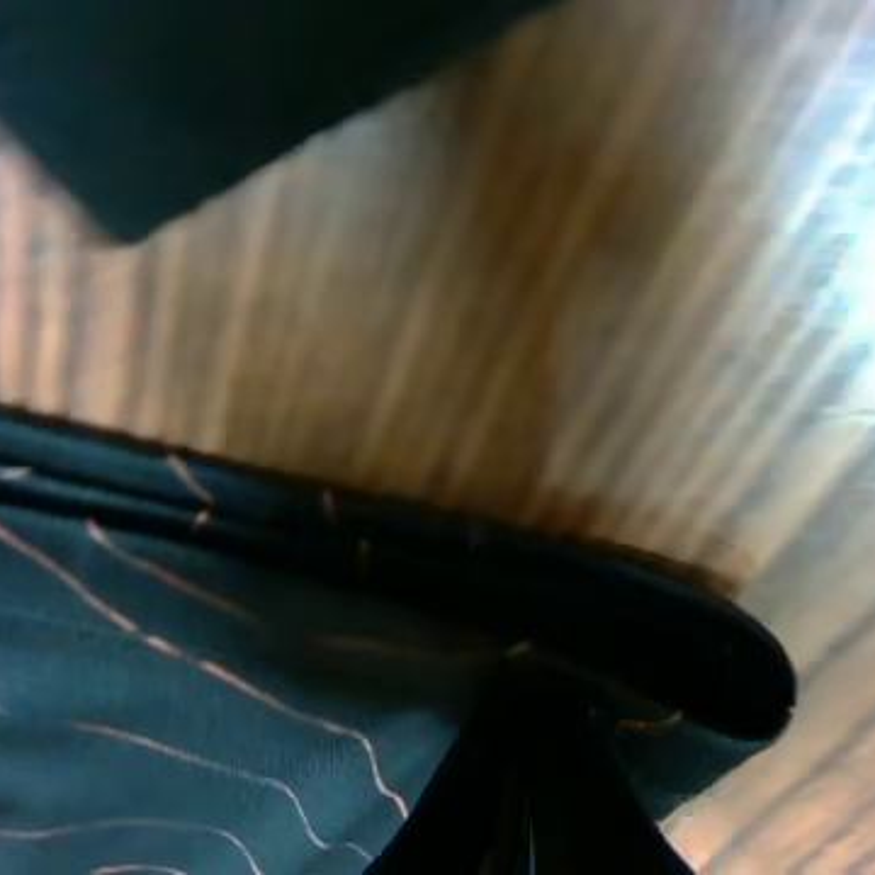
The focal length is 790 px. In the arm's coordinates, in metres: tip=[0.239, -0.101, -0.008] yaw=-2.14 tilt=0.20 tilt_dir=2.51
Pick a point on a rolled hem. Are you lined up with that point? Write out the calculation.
Rolled hem: at (638, 635)
Spot straight below the gripper: (528, 707)
Error right in the picture ≈ 0.011 m
Error up in the picture ≈ 0.016 m
Picture right, in the arm's axes = (cos(yaw), sin(yaw)) = (cos(-2.14), sin(-2.14)) = (-0.539, -0.842)
Picture up, in the arm's axes = (-sin(yaw), cos(yaw)) = (0.842, -0.539)
Move = error right · picture right + error up · picture up = 0.011 · (-0.539, -0.842) + 0.016 · (0.842, -0.539) = (0.008, -0.018) m
Target = tip + move = (0.239, -0.101) + (0.008, -0.018) = (0.247, -0.119) m
Length of the move = √(0.008² + (-0.018)²) = 0.01970 m
Lined up (within 0.02 m)? 0.01970 < 0.02, so yes
